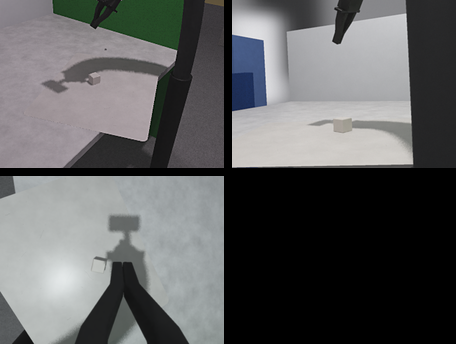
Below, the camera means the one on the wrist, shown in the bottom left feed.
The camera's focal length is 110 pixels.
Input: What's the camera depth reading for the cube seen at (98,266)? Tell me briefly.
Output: The cube seen at (98,266) sits about 296 millimetres away.
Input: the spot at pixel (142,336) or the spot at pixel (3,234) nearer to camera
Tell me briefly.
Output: The spot at pixel (3,234), by the look of it.
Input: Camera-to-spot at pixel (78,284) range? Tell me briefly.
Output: Its depth is about 318 millimetres.
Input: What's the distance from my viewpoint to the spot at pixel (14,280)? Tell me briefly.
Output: Its depth is about 284 millimetres.
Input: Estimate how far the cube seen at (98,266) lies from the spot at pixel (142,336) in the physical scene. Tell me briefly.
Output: approx 273 millimetres
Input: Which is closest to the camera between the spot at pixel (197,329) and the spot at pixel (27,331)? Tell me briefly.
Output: The nearer one is the spot at pixel (27,331).
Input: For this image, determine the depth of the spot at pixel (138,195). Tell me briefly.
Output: Approximately 354 millimetres.
